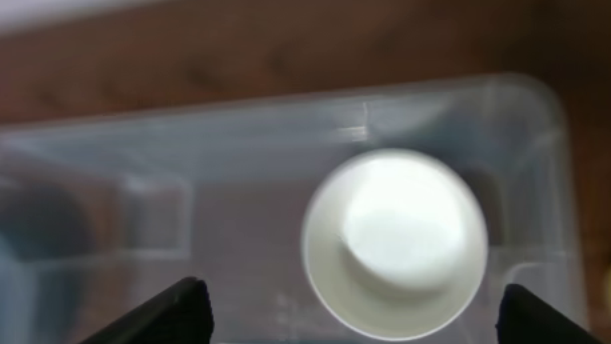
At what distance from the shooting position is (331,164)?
1.270 ft

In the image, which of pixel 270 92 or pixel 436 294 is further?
pixel 270 92

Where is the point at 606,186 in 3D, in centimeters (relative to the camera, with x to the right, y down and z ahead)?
(23.1, 1.1, 31.0)

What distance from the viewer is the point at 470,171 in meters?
0.35

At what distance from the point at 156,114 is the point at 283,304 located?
246mm

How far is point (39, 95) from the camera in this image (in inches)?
21.66

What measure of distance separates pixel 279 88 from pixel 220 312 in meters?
0.22

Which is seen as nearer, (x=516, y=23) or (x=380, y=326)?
(x=380, y=326)

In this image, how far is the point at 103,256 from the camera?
0.46 m

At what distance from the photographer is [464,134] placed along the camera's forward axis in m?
0.31

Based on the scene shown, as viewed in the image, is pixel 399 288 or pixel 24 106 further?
pixel 24 106

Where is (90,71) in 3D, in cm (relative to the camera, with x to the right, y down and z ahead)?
(-25.0, -11.8, 52.7)

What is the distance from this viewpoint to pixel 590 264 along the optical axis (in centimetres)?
30.4

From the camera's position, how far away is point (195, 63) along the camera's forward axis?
0.47m

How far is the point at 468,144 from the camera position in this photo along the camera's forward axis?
0.33 m

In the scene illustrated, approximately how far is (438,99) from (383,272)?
5.47 inches

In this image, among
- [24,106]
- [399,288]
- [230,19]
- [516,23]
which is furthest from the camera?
[24,106]

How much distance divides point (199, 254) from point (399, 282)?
0.20 metres

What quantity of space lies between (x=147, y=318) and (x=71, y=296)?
1.490ft

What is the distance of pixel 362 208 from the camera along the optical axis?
323 millimetres

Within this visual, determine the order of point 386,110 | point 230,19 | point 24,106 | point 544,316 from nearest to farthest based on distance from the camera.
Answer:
point 544,316, point 386,110, point 230,19, point 24,106

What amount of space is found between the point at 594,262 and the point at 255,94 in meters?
0.33

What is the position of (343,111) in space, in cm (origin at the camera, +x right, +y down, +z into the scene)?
(2.6, -4.0, 28.4)
